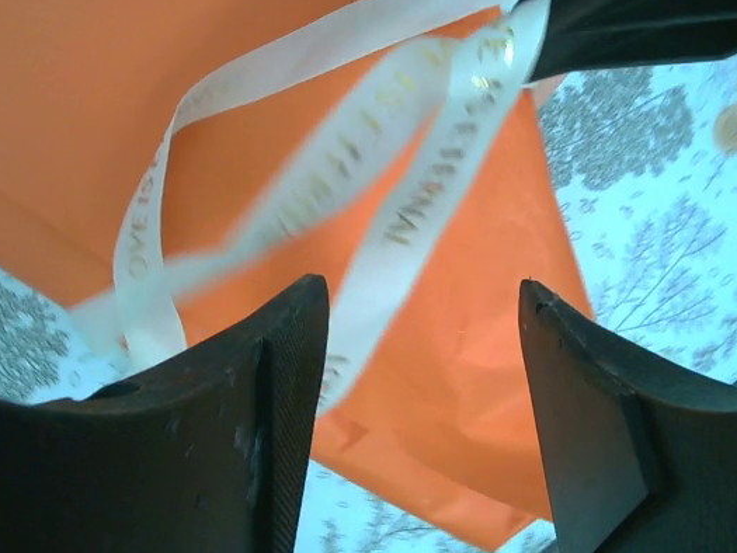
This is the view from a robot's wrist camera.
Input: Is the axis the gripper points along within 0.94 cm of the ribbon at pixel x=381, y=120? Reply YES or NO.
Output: NO
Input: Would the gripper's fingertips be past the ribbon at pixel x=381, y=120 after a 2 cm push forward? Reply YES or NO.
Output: NO
